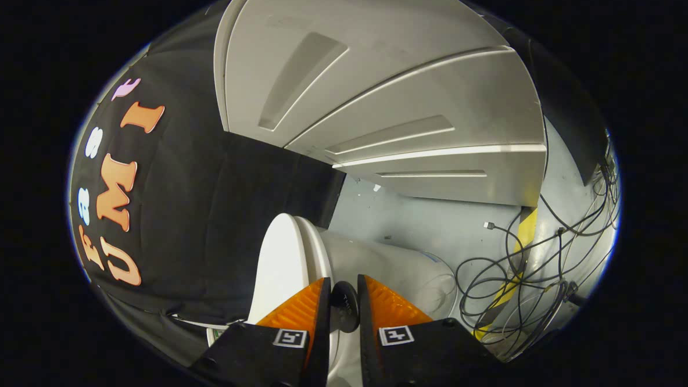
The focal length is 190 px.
> Quick one: depth of the point at (465, 264) (cm)? Format: JSON
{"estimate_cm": 30.2}
> What's the depth to the point at (456, 240) (cm)? Format: JSON
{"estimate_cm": 35.1}
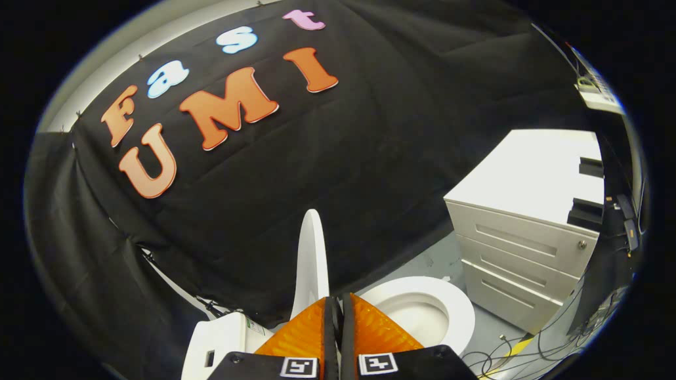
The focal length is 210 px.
> Quick one: depth of the point at (166, 186) (cm)? Format: JSON
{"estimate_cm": 81.5}
> What's the depth to the point at (431, 151) (cm)? Format: JSON
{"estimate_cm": 126.1}
